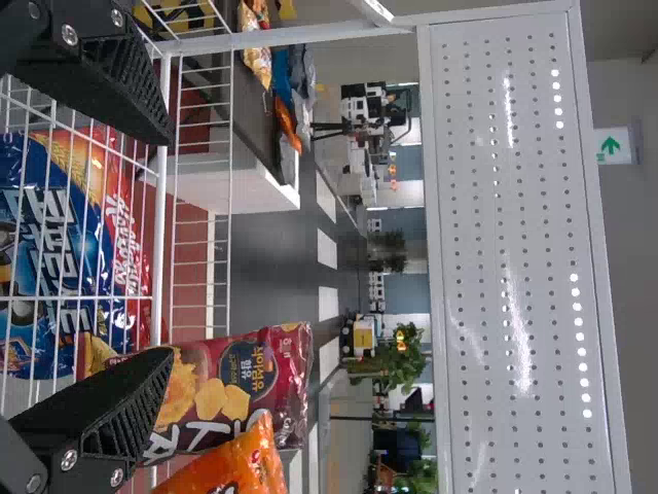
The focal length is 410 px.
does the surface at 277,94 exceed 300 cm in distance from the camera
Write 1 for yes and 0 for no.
0
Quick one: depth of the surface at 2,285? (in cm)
41.6 cm
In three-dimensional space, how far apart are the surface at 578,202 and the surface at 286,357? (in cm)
37.5 cm
